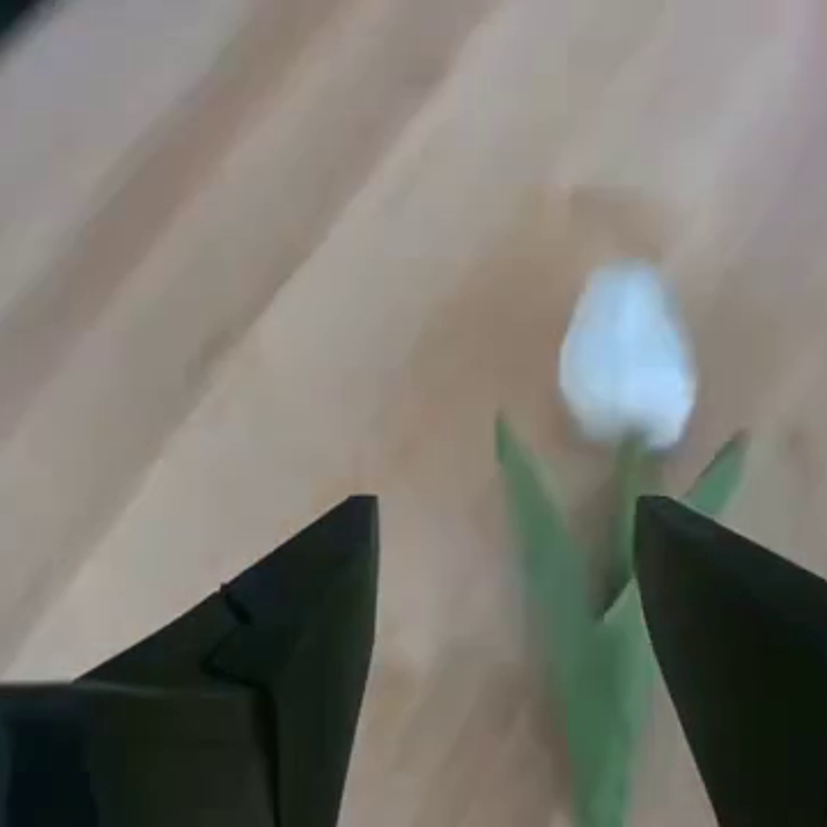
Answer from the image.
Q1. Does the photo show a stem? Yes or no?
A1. yes

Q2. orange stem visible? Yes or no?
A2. no

